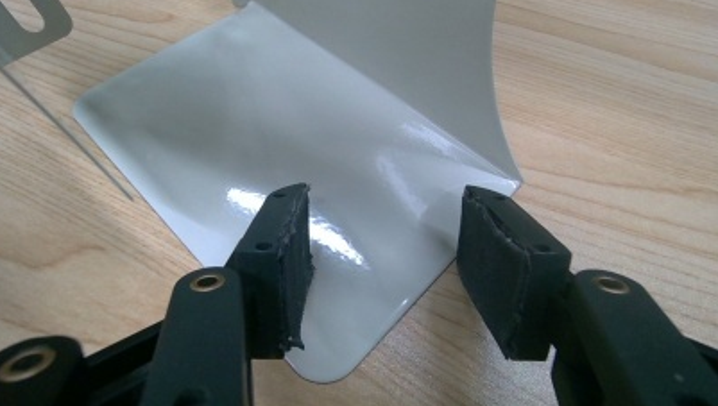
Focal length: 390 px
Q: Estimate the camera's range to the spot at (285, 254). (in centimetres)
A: 7.3cm
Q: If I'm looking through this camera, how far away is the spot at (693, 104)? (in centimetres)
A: 14.2cm
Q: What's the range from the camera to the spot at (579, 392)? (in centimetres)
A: 6.2cm
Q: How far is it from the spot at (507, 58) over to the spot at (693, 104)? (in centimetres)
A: 6.8cm
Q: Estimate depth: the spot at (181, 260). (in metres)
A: 0.110m
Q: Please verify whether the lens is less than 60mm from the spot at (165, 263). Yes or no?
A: no
